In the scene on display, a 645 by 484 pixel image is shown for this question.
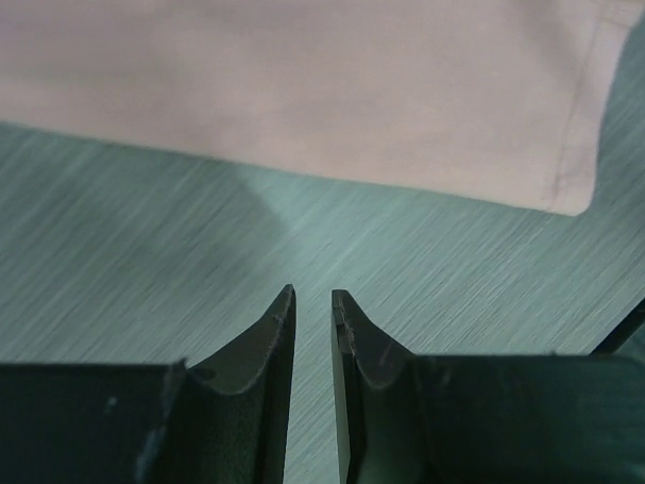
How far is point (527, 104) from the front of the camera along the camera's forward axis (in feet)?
0.74

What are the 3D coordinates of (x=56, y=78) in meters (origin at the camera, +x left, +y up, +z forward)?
(0.103, 0.063, 0.161)

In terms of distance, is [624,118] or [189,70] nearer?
[189,70]

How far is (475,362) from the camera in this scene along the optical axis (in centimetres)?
3.5

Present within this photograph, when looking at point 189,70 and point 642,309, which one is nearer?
point 189,70

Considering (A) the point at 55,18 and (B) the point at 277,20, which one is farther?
(B) the point at 277,20

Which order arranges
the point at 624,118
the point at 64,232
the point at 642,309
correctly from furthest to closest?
the point at 642,309 > the point at 624,118 > the point at 64,232

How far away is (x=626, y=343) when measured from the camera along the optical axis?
307 mm

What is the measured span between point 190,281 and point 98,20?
11.3 centimetres

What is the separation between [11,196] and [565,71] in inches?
10.91

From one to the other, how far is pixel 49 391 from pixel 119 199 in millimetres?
164

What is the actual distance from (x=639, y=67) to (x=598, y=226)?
0.313 ft

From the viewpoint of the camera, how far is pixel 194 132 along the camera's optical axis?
0.594 feet

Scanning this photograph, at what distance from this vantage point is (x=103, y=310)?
0.19 meters

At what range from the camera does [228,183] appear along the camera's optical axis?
0.627ft

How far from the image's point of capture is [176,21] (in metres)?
0.17

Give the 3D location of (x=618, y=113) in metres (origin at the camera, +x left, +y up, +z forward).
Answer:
(-0.178, 0.077, 0.247)

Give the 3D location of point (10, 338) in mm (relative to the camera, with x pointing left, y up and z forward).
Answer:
(137, -42, 181)

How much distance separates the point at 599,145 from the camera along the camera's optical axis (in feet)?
0.82

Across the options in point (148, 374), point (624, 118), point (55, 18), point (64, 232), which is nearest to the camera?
point (148, 374)

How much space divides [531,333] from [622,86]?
0.524ft

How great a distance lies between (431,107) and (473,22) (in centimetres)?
4.5

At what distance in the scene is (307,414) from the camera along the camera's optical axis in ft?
0.78
